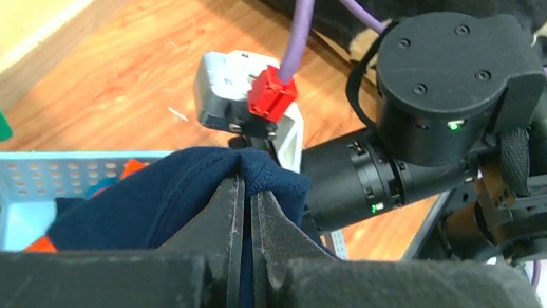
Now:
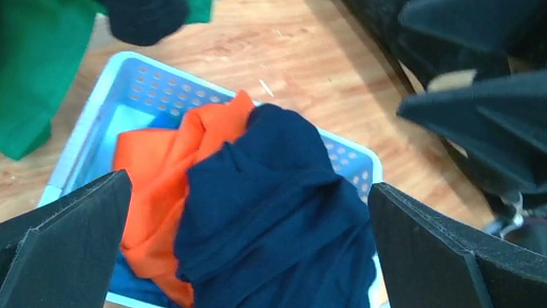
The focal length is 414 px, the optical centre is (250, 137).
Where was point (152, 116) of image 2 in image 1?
[55, 202]
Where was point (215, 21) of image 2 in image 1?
[97, 59]
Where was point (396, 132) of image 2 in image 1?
[334, 105]
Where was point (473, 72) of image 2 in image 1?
[388, 22]
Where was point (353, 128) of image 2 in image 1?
hidden
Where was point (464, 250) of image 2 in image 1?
on the gripper
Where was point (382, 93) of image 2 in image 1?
[307, 68]
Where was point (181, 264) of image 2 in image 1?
out of view
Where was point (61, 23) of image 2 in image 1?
out of view
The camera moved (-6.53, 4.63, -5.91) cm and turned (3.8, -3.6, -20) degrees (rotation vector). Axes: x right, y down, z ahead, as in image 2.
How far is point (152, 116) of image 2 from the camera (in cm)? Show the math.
In image 1: (55, 202)
Lens distortion: small
Corrected for the turn = (55, 202) rotated by (-3.8, 3.6, 20) degrees = (69, 163)
Parallax in x = 69 - 152 = -83 px
Pixels from centre = 69 - 250 = -181 px
Depth = (focal length * move right - pixels from centre * move ahead) / parallax = (414 * (-6.53) - (-181) * (-5.91)) / (-83) = (-2703.42 - 1069.71) / (-83) = -3773.13 / (-83) = 45.5 cm
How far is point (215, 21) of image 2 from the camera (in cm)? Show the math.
In image 1: (97, 59)
Lens distortion: small
Corrected for the turn = (97, 59) rotated by (-3.8, 3.6, 20) degrees = (157, 46)
Parallax in x = 157 - 215 = -58 px
Pixels from centre = 157 - 250 = -93 px
Depth = (focal length * move right - pixels from centre * move ahead) / parallax = (414 * (-6.53) - (-93) * (-5.91)) / (-58) = (-2703.42 - 549.63) / (-58) = -3253.05 / (-58) = 56.1 cm
